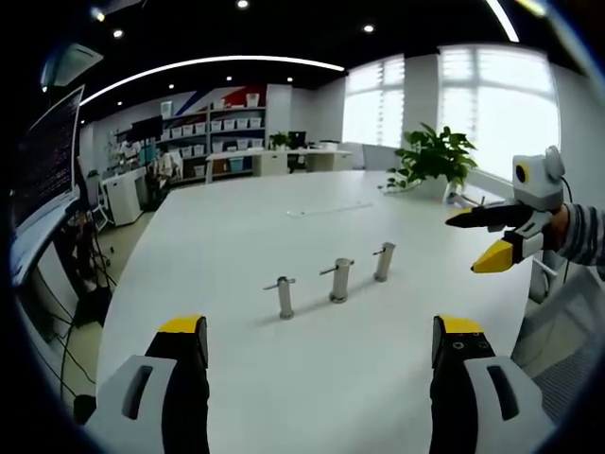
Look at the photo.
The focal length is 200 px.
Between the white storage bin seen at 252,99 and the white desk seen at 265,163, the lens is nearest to the white desk.
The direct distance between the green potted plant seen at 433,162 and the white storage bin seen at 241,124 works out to 193.0 inches.
